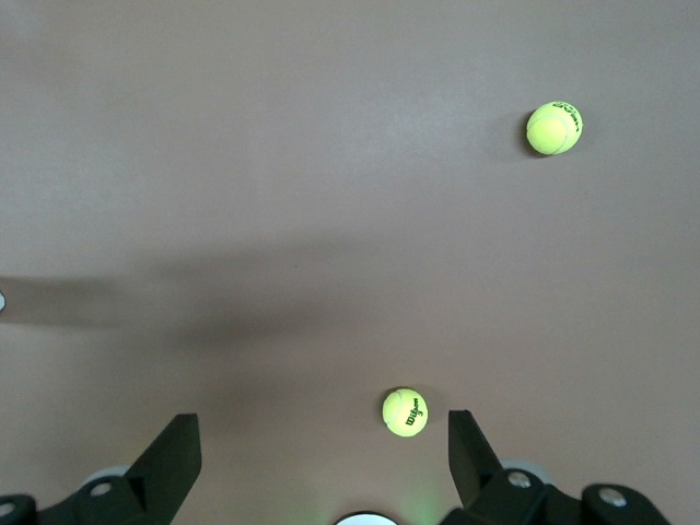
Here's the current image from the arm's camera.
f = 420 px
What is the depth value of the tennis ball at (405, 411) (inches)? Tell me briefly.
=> From the lens, the tennis ball at (405, 411) is about 24.3 in away.
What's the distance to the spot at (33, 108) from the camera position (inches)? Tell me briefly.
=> Looking through the camera, the spot at (33, 108) is about 23.3 in away.
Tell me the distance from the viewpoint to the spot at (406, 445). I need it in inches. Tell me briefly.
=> The range from the camera to the spot at (406, 445) is 27.4 in.
